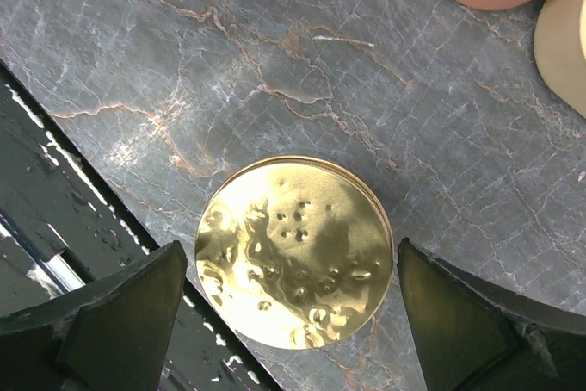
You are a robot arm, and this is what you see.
The cream oval tray at (x=574, y=79) — how far ahead of the fingertips along the approach axis? 74 mm from the fingertips.
From the jaws, how far left or right is the cream oval tray at (x=574, y=79)? That's 132 mm to the right.
Please estimate the fingertips' distance from the gold lid. Looks like 4 mm.
